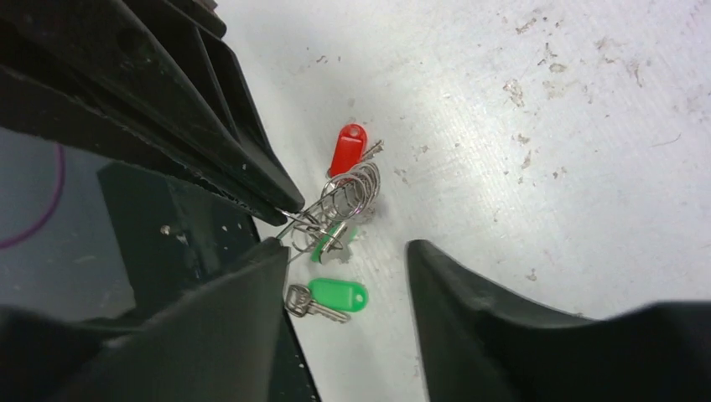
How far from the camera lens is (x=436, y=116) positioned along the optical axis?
0.896ft

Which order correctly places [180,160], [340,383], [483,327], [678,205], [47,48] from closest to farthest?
[483,327]
[47,48]
[180,160]
[678,205]
[340,383]

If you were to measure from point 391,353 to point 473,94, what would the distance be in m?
0.200

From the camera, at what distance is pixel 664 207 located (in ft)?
0.753

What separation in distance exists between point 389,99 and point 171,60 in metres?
0.201

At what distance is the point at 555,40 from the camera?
0.255 metres

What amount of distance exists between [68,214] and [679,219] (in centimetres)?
50.8

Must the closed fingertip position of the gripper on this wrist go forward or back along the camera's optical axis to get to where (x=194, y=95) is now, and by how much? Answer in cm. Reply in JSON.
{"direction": "back", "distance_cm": 3.9}

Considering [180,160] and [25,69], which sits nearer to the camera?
[25,69]

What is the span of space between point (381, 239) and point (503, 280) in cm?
9.1

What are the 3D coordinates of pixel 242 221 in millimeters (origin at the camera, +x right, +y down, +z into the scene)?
(-93, 18, 309)

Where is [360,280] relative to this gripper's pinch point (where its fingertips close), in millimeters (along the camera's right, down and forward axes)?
(9, 42, 128)

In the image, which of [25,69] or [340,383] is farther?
[340,383]

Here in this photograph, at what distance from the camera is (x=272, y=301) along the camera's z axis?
124mm

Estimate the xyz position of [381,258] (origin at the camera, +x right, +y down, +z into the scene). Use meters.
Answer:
(0.021, 0.044, 0.275)

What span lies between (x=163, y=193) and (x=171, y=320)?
301 mm

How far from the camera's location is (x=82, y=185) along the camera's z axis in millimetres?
358

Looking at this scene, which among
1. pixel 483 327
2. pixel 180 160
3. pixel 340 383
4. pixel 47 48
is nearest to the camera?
pixel 483 327

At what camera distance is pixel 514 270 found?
9.82 inches

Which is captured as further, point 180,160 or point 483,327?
point 180,160

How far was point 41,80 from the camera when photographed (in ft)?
0.305

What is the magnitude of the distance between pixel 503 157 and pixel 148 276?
316 millimetres

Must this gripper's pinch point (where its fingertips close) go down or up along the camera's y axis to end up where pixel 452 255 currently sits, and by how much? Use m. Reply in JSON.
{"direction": "down", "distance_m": 0.021}

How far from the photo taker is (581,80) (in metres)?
0.249

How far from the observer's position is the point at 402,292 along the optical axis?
26.8cm

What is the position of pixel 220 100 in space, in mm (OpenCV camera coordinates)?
(-49, -37, 133)

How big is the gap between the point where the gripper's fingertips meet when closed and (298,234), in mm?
152
